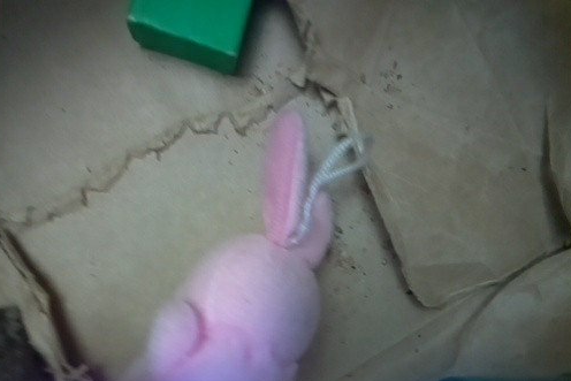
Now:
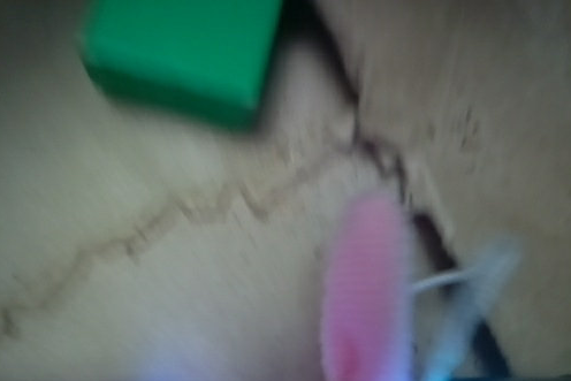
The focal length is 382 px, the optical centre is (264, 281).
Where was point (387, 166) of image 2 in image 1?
[327, 101]
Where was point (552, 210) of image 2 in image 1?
[449, 140]
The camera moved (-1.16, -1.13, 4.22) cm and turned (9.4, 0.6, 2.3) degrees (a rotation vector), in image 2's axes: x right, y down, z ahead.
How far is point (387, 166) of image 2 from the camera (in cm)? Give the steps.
In image 1: (327, 101)
Lens distortion: small
Without the rotation = (327, 101) rotated by (-9.4, -0.6, -2.3) degrees = (314, 171)
Shift in x = 314 - 387 = -73 px
Pixels from centre = 314 - 264 = 50 px
Depth = (focal length * move right - pixels from centre * move ahead) / shift = (382 * (-1.16) - 50 * 4.22) / (-73) = (-443.12 - 211) / (-73) = -654.12 / (-73) = 9.0 cm
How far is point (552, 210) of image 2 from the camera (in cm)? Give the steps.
In image 1: (449, 140)
Lens distortion: too large to triangulate
Estimated depth ~ 8.8 cm
